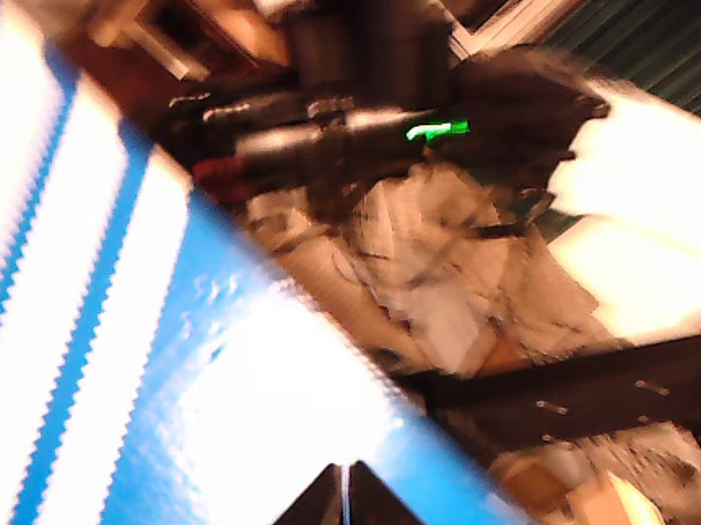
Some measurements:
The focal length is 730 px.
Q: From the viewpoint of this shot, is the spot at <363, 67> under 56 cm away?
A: Yes.
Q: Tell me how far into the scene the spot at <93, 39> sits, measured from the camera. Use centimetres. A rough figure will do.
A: Roughly 122 cm.
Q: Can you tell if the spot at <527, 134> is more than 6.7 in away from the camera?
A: Yes.
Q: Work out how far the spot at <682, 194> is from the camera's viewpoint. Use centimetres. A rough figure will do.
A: Roughly 39 cm.
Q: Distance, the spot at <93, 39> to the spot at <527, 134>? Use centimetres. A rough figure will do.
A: Roughly 103 cm.
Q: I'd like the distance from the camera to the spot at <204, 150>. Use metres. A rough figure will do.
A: Roughly 0.32 m.
